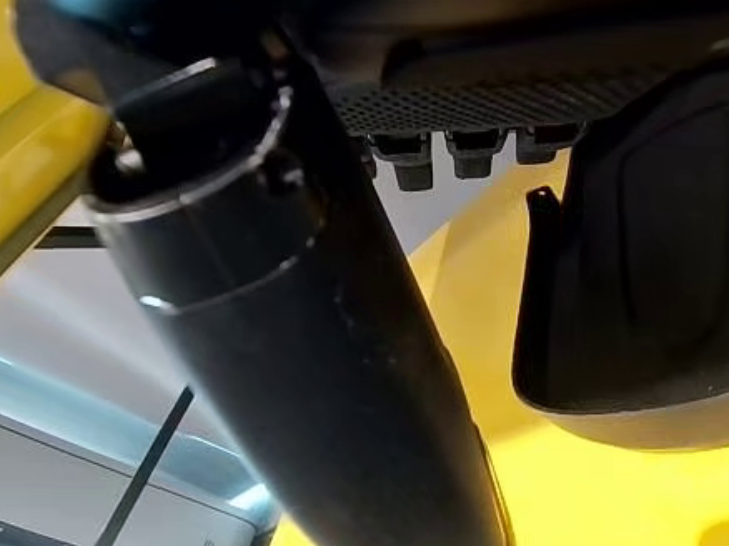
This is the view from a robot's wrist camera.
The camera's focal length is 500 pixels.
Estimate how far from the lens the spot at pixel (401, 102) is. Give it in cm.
around 6.8 cm

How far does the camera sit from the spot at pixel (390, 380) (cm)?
around 6.0 cm

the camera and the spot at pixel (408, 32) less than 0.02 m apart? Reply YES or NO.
NO

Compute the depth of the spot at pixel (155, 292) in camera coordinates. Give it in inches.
around 2.2 in

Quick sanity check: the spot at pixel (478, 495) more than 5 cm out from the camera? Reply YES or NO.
YES

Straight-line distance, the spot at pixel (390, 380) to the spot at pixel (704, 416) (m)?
around 0.173 m

